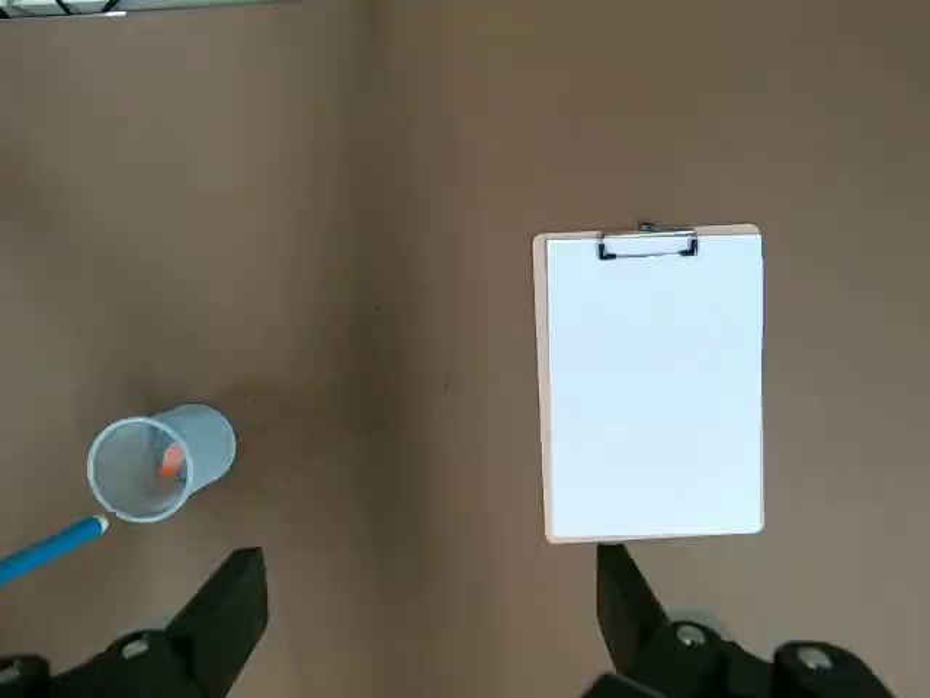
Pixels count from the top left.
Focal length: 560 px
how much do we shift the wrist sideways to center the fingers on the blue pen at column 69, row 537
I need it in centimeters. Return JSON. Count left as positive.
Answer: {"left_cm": 28.2}
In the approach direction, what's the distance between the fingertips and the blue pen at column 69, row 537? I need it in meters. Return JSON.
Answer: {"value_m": 0.239}
